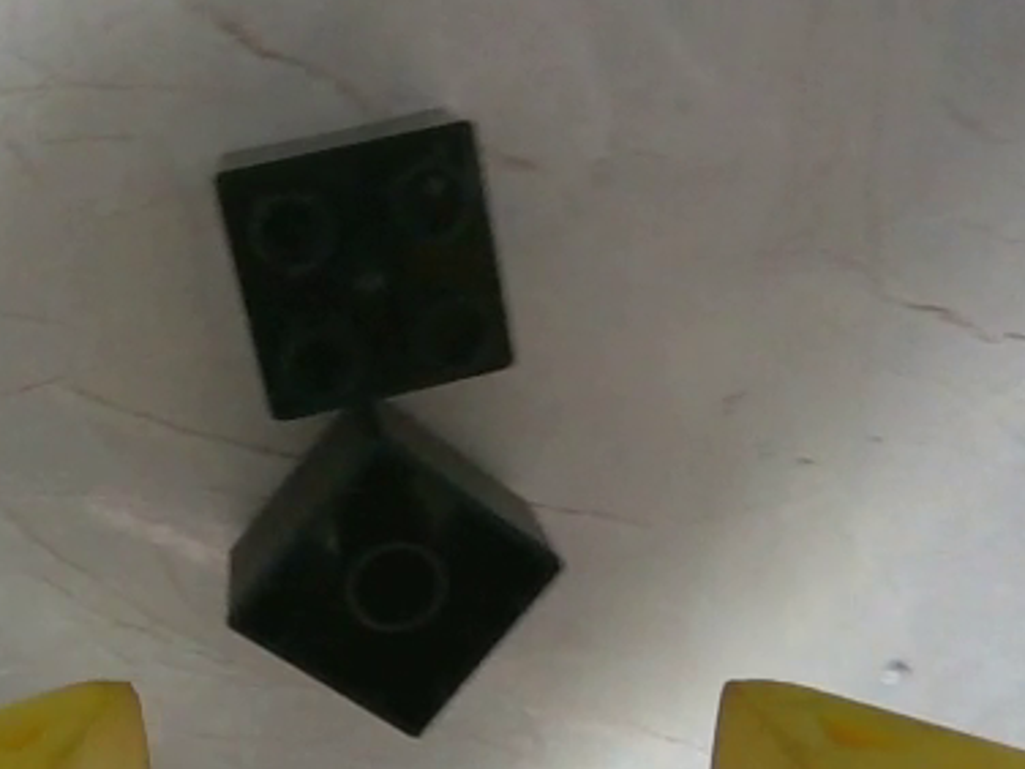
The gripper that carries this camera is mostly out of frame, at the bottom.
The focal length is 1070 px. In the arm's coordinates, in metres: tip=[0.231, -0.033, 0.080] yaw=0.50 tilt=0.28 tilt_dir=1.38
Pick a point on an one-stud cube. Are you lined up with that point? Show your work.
One-stud cube: pixel (388, 563)
Going straight down, the gripper lands at: (365, 536)
Error right in the picture ≈ 0.003 m
Error up in the picture ≈ -0.004 m
Picture right, in the arm's axes = (cos(yaw), sin(yaw)) = (cos(0.50), sin(0.50)) = (0.878, 0.479)
Picture up, in the arm's axes = (-sin(yaw), cos(yaw)) = (-0.479, 0.878)
Move = error right · picture right + error up · picture up = 0.003 · (0.878, 0.479) + (-0.004) · (-0.479, 0.878) = (0.005, -0.002) m
New position = tip + move = (0.231, -0.033) + (0.005, -0.002) = (0.236, -0.035) m
Distance to move = √(0.005² + (-0.002)²) = 0.005 m
Lined up (within 0.02 m)? 0.005 < 0.02, so yes
